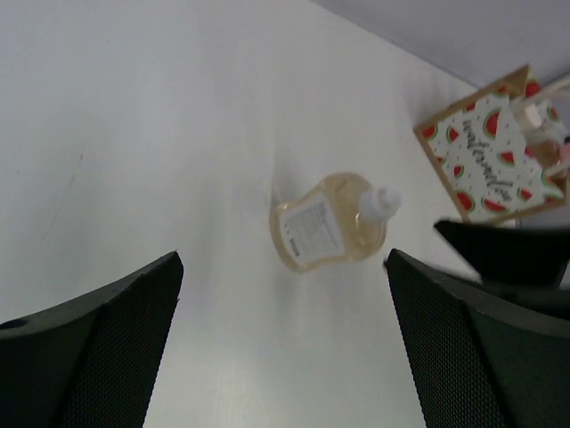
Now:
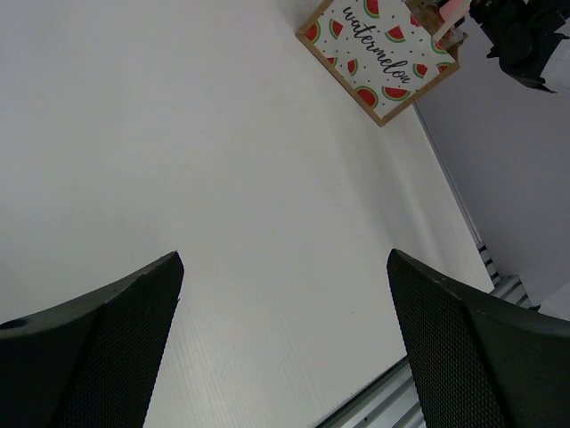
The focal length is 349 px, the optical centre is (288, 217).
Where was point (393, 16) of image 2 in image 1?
[508, 142]
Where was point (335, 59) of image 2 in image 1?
[443, 160]
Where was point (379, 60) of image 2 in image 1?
[485, 174]
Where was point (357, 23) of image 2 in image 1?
[473, 137]
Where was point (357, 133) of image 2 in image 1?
hidden
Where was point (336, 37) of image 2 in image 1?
[450, 142]
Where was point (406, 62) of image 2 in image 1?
[511, 184]
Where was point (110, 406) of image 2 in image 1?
on the gripper
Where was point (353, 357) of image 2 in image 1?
out of view
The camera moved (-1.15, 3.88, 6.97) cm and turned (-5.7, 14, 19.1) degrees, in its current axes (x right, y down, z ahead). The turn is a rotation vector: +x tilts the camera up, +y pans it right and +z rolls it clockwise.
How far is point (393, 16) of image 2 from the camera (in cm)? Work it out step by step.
Match in image 1: (508, 142)
Lens distortion: small
Without the rotation = (508, 142) rotated by (5.7, -14, -19.1) degrees = (371, 65)
Parallax in y = 65 - 16 = 49 px
Pixels from centre = 65 - 217 = -152 px
Depth = (focal length * move down - pixels from centre * move ahead) / parallax = (349 * 3.88 - (-152) * 6.97) / 49 = (1354.12 - (-1059.44)) / 49 = 2413.56 / 49 = 49.3 cm
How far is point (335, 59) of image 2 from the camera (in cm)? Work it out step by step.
Match in image 1: (443, 160)
Lens distortion: small
Without the rotation = (443, 160) rotated by (5.7, -14, -19.1) degrees = (322, 97)
Parallax in y = 97 - 59 = 38 px
Pixels from centre = 97 - 217 = -120 px
Depth = (focal length * move down - pixels from centre * move ahead) / parallax = (349 * 3.88 - (-120) * 6.97) / 38 = (1354.12 - (-836.4)) / 38 = 2190.52 / 38 = 57.6 cm
